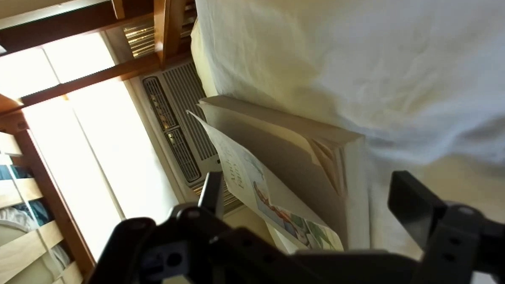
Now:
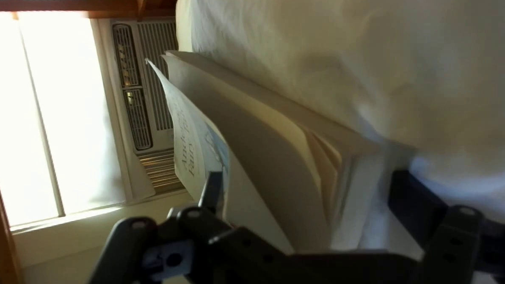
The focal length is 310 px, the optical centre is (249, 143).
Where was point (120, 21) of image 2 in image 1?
[147, 75]
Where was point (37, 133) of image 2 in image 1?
[105, 189]
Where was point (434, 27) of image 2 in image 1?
[362, 55]
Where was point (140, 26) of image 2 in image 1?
[165, 74]
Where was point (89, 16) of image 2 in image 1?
[122, 79]
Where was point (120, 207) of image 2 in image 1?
hidden
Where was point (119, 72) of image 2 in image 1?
[157, 119]
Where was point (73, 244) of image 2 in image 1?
hidden
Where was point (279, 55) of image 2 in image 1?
[277, 89]
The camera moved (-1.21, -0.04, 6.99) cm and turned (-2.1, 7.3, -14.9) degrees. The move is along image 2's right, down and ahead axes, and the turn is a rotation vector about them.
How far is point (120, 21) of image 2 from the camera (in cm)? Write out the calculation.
Match in image 1: (147, 75)
Lens distortion: small
Without the rotation = (147, 75) rotated by (2.1, -7.3, 14.9) degrees = (124, 29)
Shift in y = 29 - 21 = 8 px, too small to triangulate
Depth by eye ≈ 104.9 cm
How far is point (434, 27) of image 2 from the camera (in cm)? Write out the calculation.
Match in image 1: (362, 55)
Lens distortion: small
Without the rotation = (362, 55) rotated by (2.1, -7.3, 14.9) degrees = (340, 73)
Shift in x = 340 - 434 = -94 px
Pixels from centre = 340 - 249 = 91 px
Depth = (focal length × move right - pixels from centre × move ahead) / shift = (310 × (-1.21) - 91 × 6.99) / (-94) = (-375.1 - 636.09) / (-94) = -1011.19 / (-94) = 10.8 cm
